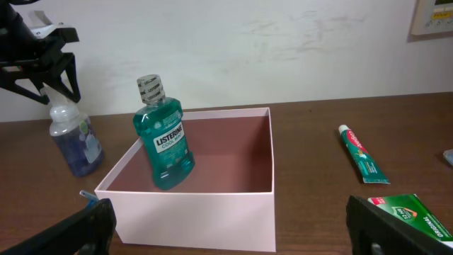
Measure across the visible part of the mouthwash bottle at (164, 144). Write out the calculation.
True size ≈ 17.7 cm
Endpoints: (147, 76), (175, 186)
Apparent size = √((175 - 147)² + (186 - 76)²) = 114 px
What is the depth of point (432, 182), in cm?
31.4
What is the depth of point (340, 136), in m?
0.422
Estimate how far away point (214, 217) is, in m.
0.234
